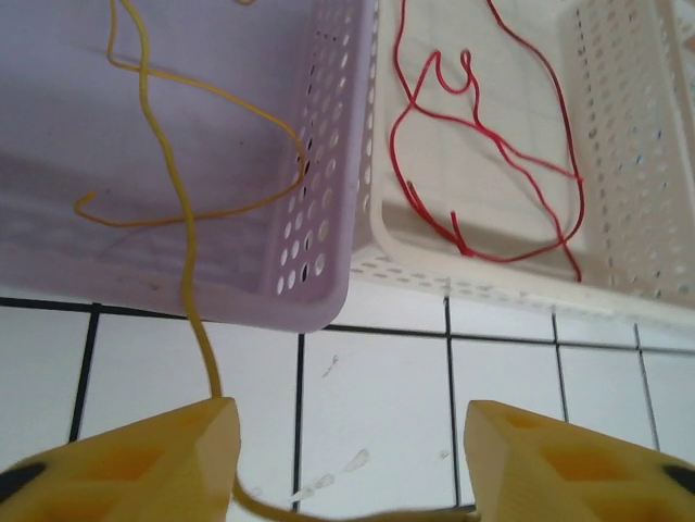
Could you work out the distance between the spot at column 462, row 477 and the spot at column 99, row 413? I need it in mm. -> distance from the spot at column 462, row 477 to the spot at column 99, row 413 is roughly 199 mm
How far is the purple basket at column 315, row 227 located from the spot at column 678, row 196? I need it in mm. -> The real-world distance between the purple basket at column 315, row 227 and the spot at column 678, row 196 is approximately 275 mm.
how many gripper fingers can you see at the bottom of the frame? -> There are two gripper fingers.
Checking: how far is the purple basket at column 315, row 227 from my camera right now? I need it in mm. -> The purple basket at column 315, row 227 is at a depth of 186 mm.
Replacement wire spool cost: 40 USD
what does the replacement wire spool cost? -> 40 USD
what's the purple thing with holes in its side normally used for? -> storing and organizing small items
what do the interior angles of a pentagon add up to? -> The interior angles of a pentagon add up to 540 degrees.
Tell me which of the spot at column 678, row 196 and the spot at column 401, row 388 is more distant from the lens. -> From the camera's viewpoint, the farther of the spot at column 678, row 196 and the spot at column 401, row 388 is the spot at column 678, row 196.
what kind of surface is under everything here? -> white tiles with dark grout lines
